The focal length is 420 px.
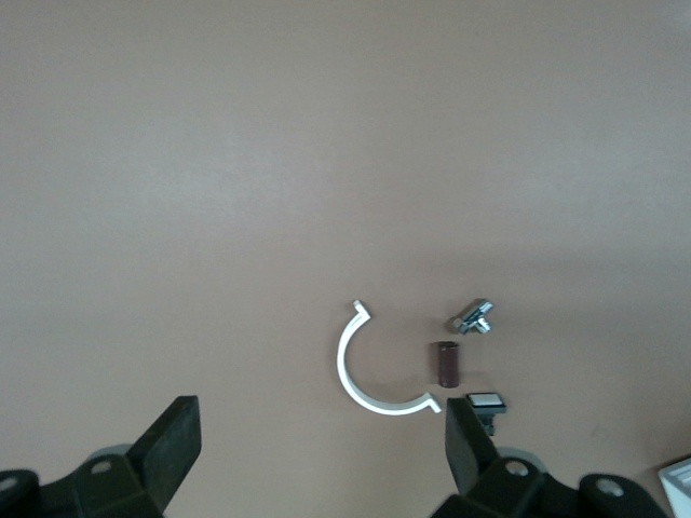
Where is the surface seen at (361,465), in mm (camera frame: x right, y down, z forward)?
(19, 309, 635)

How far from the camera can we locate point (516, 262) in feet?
1.96

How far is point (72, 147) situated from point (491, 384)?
0.69 meters

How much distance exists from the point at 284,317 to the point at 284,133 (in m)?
0.26

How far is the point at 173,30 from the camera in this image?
0.57m

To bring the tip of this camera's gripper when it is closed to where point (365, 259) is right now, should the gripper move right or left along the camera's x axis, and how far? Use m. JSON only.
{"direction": "right", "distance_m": 0.034}

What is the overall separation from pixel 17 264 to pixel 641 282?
0.91 metres

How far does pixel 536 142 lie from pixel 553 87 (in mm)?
77

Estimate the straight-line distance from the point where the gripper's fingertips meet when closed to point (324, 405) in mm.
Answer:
486

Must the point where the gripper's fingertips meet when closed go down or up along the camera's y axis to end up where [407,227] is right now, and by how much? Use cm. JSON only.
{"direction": "up", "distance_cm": 11.4}

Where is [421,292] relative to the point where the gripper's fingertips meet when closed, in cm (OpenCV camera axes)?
(11.5, -2.0, 44.1)

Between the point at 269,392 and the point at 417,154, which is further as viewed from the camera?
the point at 269,392

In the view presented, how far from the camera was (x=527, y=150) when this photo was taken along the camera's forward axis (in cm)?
58.0

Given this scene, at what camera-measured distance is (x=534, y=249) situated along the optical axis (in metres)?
0.60

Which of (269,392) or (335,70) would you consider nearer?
(335,70)

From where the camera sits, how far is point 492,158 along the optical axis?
1.910 feet

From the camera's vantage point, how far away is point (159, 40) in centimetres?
56.8

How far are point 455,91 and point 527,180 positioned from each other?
6.31 inches

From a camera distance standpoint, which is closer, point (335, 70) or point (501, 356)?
point (335, 70)

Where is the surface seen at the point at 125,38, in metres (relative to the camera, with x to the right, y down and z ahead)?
(-0.306, -0.309, 0.568)

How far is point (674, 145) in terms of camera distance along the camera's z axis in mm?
578

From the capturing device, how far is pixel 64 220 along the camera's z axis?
23.52 inches

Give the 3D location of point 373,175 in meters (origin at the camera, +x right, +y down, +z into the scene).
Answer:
(0.034, -0.123, 0.586)

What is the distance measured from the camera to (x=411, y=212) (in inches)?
23.31

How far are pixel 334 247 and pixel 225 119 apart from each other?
0.23 m
